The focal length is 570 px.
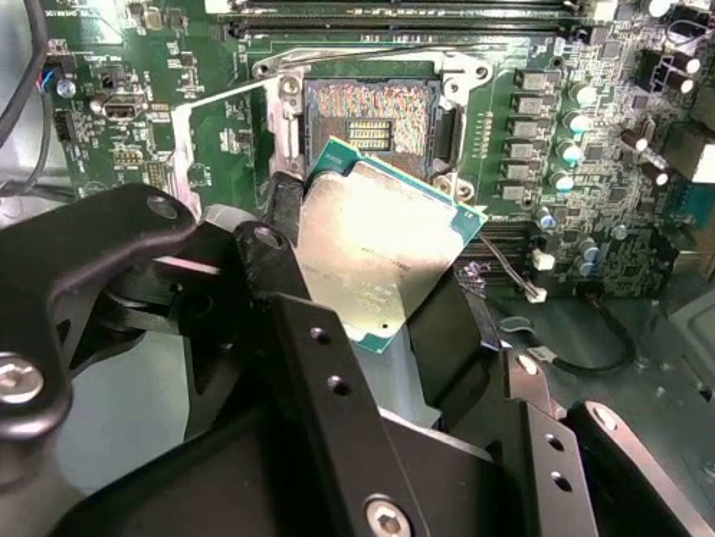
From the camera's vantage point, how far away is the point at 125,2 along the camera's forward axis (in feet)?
0.749

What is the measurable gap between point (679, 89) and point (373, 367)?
0.584 ft

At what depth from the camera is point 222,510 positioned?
0.064 m

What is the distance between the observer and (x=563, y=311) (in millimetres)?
308

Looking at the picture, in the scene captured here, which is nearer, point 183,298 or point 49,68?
point 183,298

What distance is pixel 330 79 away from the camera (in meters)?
0.245

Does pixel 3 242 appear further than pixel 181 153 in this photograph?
No

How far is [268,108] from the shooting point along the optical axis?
24.5 cm

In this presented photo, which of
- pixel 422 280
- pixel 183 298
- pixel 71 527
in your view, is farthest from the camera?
pixel 422 280

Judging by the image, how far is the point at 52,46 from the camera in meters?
0.236

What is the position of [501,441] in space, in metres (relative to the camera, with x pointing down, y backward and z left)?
(0.028, -0.094, -0.024)

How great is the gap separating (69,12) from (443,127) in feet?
0.545

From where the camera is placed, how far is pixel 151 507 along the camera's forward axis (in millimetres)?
60

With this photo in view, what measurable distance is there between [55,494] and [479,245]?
0.828 feet

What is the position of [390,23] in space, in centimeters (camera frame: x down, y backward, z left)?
(-10.0, -23.5, -1.3)

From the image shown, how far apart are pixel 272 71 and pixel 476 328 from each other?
16.6 centimetres

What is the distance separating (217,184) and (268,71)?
0.060 metres

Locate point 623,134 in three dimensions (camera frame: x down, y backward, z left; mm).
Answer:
(-61, -264, -121)

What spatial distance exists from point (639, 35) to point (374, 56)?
0.111 m

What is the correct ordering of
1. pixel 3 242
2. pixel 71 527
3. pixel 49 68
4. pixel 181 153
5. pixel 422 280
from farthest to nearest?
pixel 181 153 > pixel 49 68 > pixel 422 280 > pixel 3 242 > pixel 71 527

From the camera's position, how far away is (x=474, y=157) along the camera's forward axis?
0.270 metres

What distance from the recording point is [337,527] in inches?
2.42

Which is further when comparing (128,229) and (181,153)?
(181,153)
